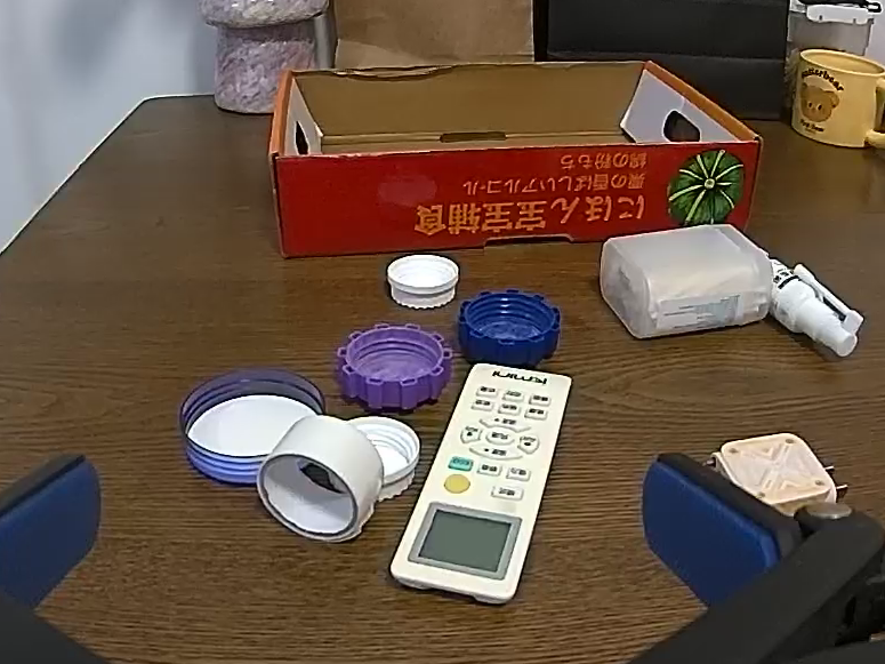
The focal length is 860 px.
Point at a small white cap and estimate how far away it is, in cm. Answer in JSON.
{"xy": [419, 279], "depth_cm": 48.1}
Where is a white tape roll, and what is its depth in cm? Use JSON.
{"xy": [323, 476], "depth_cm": 31.7}
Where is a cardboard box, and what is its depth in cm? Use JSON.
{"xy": [533, 151], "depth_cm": 51.7}
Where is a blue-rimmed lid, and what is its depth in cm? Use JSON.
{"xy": [507, 326], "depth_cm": 44.7}
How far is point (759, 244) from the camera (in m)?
0.546
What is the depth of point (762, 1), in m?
0.753
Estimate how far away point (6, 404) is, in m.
0.404
